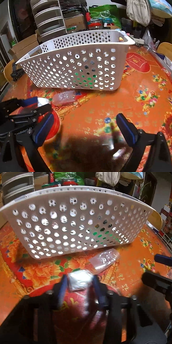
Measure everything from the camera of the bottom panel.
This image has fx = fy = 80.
Do you think the small silvery packet at (x=78, y=281) or the orange flowered tablecloth at (x=132, y=256) is closer to the camera? Tell me briefly.
Answer: The closer one is the small silvery packet.
How far into the scene is the surface at (x=86, y=214), counting from the camera? Tell me briefly.
Answer: The surface at (x=86, y=214) sits about 0.089 m away.
Can you tell me whether the surface at (x=13, y=223) or the surface at (x=13, y=273) is closer to the camera? Tell me briefly.
Answer: The surface at (x=13, y=223) is closer to the camera.
distance camera the surface at (x=65, y=211)
Tell me briefly.
Answer: Around 0.077 m.
Give me the range from the camera to the white perforated basket at (x=74, y=223). Tell me briefly.
Answer: The depth is 0.096 m.
I want to know how far the surface at (x=125, y=198) is from the camera. Tell me briefly.
Answer: The surface at (x=125, y=198) sits about 0.077 m away.
